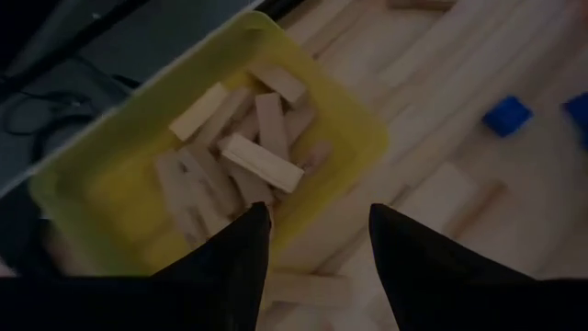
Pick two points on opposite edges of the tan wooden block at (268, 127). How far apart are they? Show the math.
Physical size ≈ 2.5 cm
Opposite edges: (259, 129), (284, 126)
Size in the image = √((284 - 259)² + (129 - 126)²) = 25 px
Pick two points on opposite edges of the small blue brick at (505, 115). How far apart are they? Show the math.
Physical size ≈ 3.3 cm
Opposite edges: (496, 105), (518, 129)
Size in the image = √((518 - 496)² + (129 - 105)²) = 33 px
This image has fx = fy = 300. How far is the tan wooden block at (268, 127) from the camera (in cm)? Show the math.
Distance from the camera = focal length · physical size / size in the image = 300 · 2.5 / 25 = 30.0 cm
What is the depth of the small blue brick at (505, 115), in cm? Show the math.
Distance from the camera = focal length · physical size / size in the image = 300 · 3.3 / 33 = 30.0 cm
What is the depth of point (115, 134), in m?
0.278
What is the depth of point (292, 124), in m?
0.304
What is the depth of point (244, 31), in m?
0.297
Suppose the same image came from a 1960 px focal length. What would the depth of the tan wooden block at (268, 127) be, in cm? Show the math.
Distance from the camera = focal length · physical size / size in the image = 1960 · 2.5 / 25 = 196.0 cm
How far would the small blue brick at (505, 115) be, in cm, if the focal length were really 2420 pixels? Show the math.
Distance from the camera = focal length · physical size / size in the image = 2420 · 3.3 / 33 = 242.0 cm
